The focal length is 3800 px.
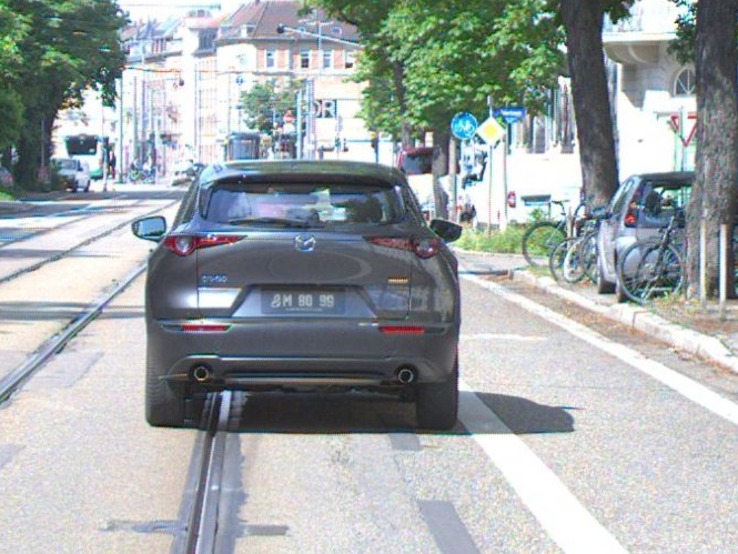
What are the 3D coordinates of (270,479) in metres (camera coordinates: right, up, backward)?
(-0.49, -0.99, -18.78)

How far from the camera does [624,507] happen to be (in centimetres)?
1766

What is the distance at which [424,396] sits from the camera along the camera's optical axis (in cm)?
2118

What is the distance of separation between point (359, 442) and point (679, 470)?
1948 millimetres

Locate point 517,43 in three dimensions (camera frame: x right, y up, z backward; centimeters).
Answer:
(290, 451, -7405)

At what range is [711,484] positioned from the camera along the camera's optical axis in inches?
747

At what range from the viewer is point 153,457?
63.7 ft

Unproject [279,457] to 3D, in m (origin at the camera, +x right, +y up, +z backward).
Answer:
(-0.46, -0.93, -19.63)

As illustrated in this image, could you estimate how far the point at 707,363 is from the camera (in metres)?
30.2

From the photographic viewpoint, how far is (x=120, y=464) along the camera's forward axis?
63.1 ft

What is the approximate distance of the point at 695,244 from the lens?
39652 millimetres

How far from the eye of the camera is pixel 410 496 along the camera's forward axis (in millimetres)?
17724

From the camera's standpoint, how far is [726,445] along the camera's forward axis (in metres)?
21.4
